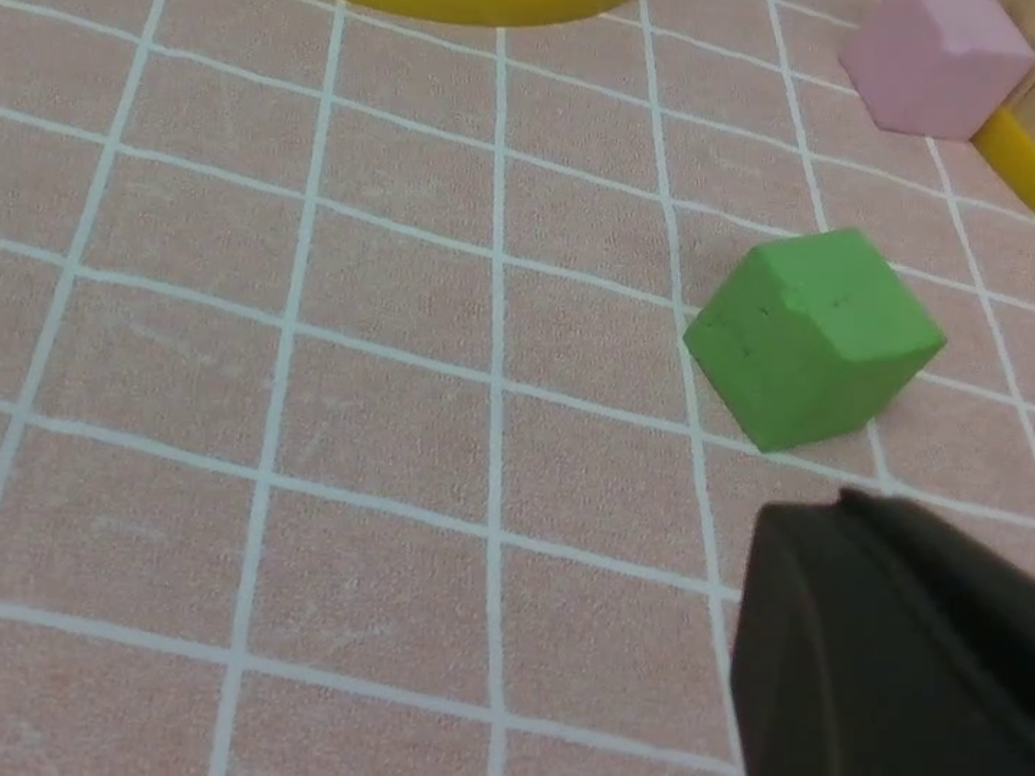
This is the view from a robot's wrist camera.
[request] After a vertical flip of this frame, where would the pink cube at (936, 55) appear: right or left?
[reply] right
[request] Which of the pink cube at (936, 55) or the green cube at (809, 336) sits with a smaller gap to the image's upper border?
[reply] the pink cube
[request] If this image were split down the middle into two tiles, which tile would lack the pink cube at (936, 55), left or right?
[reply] left
